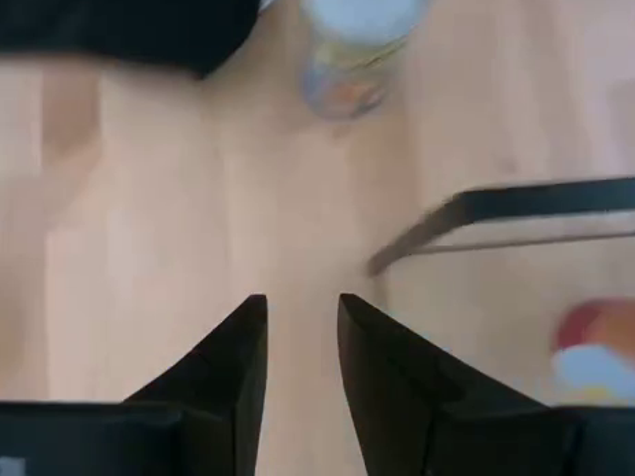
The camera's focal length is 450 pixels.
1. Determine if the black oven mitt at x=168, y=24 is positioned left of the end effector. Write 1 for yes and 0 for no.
1
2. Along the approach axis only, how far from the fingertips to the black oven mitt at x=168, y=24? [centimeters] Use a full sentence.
The gripper's remaining advance to be level with the black oven mitt at x=168, y=24 is 25.4 centimeters.
